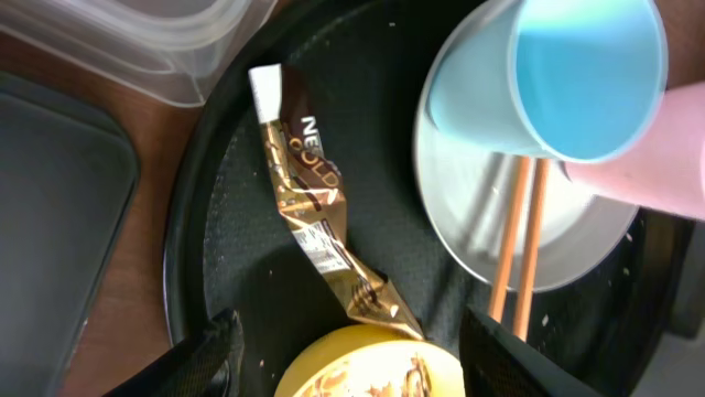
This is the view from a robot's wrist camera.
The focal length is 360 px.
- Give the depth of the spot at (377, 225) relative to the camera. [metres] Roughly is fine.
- 0.22 m.
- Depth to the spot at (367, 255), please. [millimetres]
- I'd estimate 216 mm.
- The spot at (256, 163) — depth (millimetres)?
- Estimated at 191 mm.
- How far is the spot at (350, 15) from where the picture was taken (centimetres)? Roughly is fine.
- The spot at (350, 15) sits about 20 cm away.
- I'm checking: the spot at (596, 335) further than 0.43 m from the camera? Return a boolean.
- False
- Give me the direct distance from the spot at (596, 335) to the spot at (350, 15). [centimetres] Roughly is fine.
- I get 30 cm.
